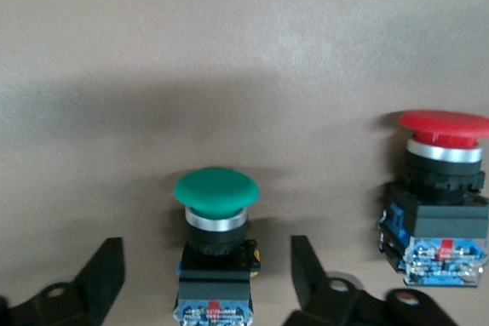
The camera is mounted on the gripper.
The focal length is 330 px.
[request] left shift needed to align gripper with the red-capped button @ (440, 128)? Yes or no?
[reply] no
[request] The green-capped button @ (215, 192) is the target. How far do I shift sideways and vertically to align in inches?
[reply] right 0.2 in and up 1.3 in
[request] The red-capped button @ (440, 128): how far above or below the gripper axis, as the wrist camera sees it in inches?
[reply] up 2.4 in
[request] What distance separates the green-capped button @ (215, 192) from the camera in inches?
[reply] 5.6 in
